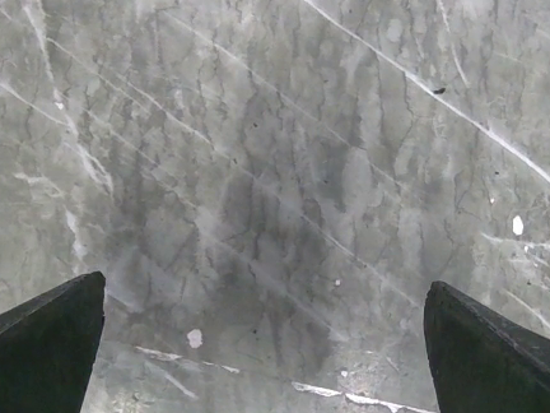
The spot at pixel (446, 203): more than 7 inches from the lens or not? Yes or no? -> yes
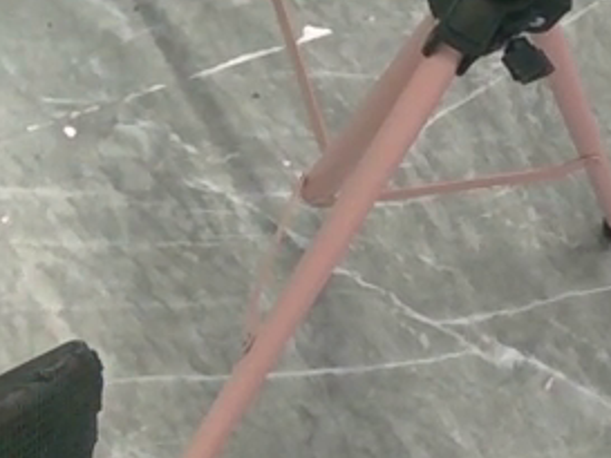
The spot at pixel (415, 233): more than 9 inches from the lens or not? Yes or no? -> yes
